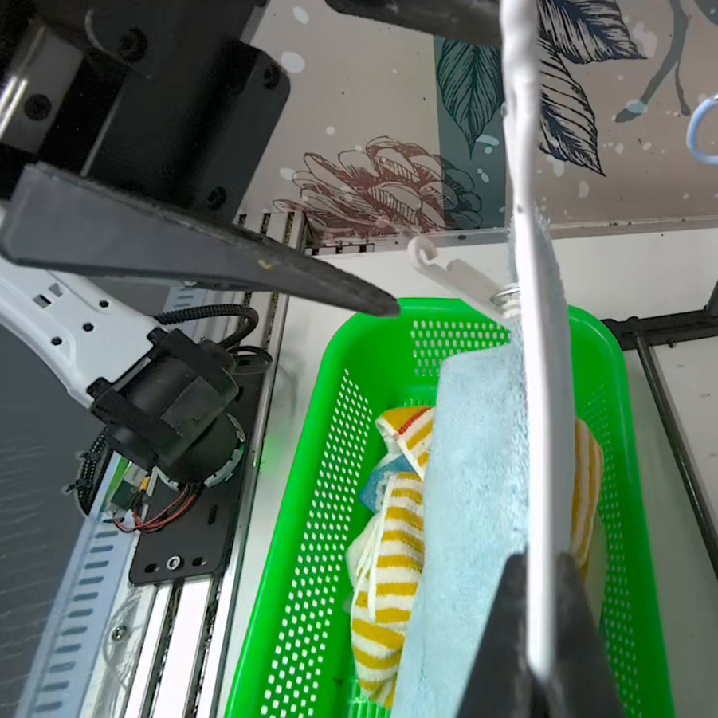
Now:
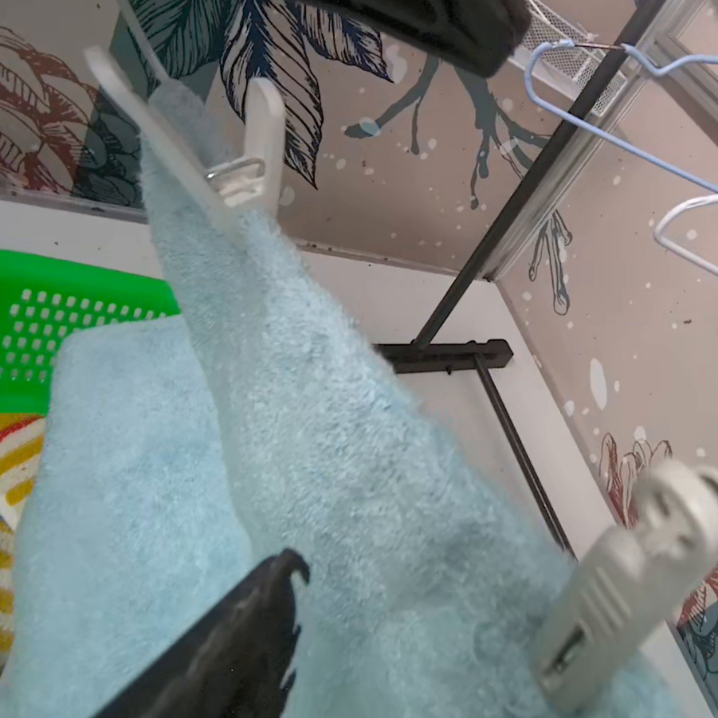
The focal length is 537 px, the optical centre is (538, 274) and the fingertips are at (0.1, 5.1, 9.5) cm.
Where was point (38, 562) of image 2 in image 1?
[425, 510]
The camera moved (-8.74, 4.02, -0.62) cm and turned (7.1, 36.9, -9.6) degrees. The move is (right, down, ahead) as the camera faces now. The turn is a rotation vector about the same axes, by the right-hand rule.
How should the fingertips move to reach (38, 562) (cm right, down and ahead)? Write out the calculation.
Same point in image 1: (425, 510)
Lens distortion: small
With the camera's turn undone = (425, 510) rotated by (-7.1, -36.9, 9.6) degrees = (-203, 681)
Disparity in x = -203 - 38 = -241 px
Pixels from centre = -203 - 538 = -741 px
Depth = (focal length · move right - pixels from centre · move ahead) / disparity = (537 · (-8.74) - (-741) · (-0.62)) / (-241) = (-4693.38 - 459.42) / (-241) = -5152.8 / (-241) = 21.4 cm
Right of the camera ≈ -20.0 cm
Down from the camera ≈ 10.7 cm
Offset = (right, down, depth) - fingertips = (-20.0, 10.7, 21.4) - (0.1, 5.1, 9.5) = (-20.1, 5.6, 11.9) cm
Would closing now pinch that exact spot? no
